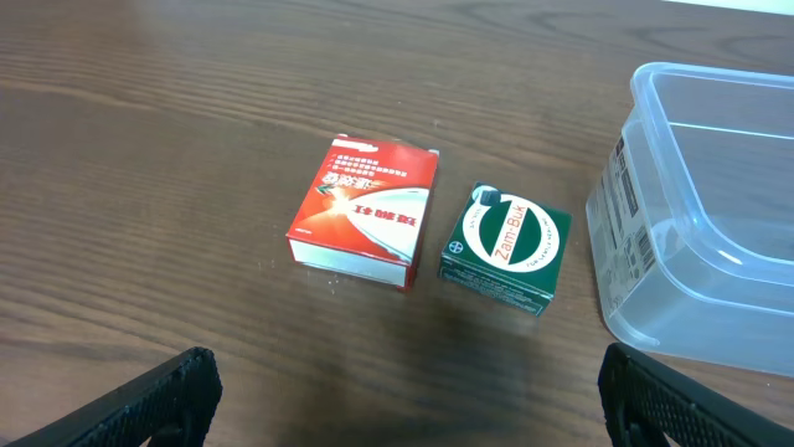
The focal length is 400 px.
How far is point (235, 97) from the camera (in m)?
0.34
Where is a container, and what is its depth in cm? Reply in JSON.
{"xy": [690, 203], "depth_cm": 15.3}
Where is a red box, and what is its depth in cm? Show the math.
Location: (354, 235)
Edge pixels: (308, 193), (423, 220)
Apparent size = sqrt((423 - 308)^2 + (220 - 193)^2) = 118 px
True size ≈ 6.9 cm
Depth = focal length * true size / apparent size = 400 * 6.9 / 118 = 23.4 cm
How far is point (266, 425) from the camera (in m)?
0.19
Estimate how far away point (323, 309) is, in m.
0.23
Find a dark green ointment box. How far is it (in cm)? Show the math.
Location: (505, 243)
Edge pixels: (455, 226), (560, 267)
Apparent size = sqrt((560 - 455)^2 + (267 - 226)^2) = 113 px
True size ≈ 6.1 cm
Depth = focal length * true size / apparent size = 400 * 6.1 / 113 = 21.6 cm
